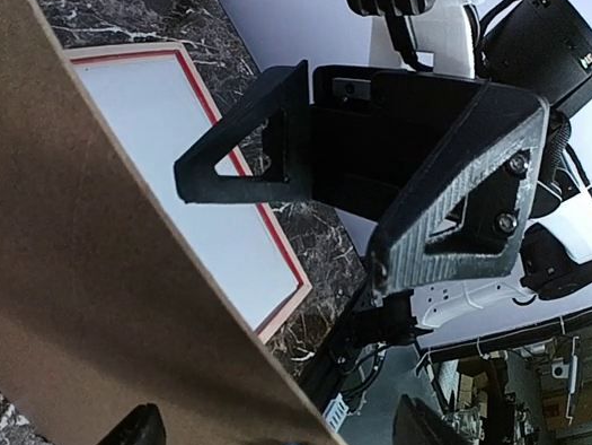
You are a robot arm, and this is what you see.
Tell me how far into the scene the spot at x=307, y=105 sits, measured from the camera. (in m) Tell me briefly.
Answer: Roughly 0.177m from the viewpoint.
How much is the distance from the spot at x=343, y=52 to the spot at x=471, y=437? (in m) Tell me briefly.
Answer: Approximately 0.962m.
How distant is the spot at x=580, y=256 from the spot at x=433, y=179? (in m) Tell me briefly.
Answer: The distance is about 0.379m.
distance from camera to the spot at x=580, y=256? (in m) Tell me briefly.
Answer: Looks like 0.346m.
